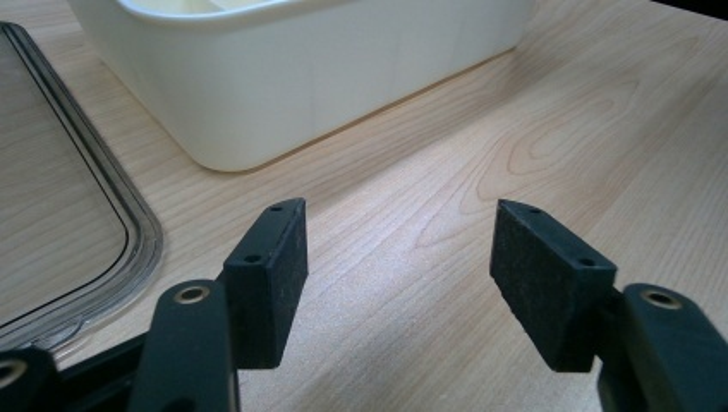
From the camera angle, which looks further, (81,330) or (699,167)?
(699,167)

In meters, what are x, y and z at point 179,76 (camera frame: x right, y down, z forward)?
(-0.072, -0.050, 0.144)

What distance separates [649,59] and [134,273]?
15.75 inches

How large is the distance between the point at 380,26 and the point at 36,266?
17.7 centimetres

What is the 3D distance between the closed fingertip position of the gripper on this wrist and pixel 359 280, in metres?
0.042

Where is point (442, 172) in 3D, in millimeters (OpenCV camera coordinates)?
(41, -18, 195)

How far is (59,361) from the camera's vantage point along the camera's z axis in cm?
11.8

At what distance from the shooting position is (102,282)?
13.6cm

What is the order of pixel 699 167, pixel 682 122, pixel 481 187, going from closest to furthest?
1. pixel 481 187
2. pixel 699 167
3. pixel 682 122

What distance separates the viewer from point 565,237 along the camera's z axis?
0.079 meters

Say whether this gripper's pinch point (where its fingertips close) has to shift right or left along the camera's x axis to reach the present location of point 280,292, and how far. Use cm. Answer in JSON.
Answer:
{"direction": "left", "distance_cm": 2.7}

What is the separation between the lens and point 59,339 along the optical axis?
4.83 inches

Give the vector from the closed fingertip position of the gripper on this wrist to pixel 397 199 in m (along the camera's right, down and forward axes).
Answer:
(0.006, -0.011, 0.066)

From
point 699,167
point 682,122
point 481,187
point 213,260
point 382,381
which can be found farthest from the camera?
point 682,122

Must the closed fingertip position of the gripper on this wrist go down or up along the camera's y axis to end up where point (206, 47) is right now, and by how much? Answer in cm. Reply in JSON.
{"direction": "up", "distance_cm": 6.5}

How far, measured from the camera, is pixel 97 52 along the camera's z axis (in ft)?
0.808

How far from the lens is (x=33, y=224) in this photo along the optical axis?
0.505 ft

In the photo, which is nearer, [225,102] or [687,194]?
[225,102]

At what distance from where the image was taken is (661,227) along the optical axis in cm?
17.8

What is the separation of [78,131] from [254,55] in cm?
12.1

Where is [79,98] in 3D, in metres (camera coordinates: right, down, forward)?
(-0.169, -0.064, 0.220)

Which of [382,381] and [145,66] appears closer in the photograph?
[382,381]

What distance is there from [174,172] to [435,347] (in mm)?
145

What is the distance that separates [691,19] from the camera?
0.386 meters

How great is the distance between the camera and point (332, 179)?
0.186m

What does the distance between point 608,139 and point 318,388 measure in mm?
220

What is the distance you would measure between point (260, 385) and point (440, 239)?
91 mm
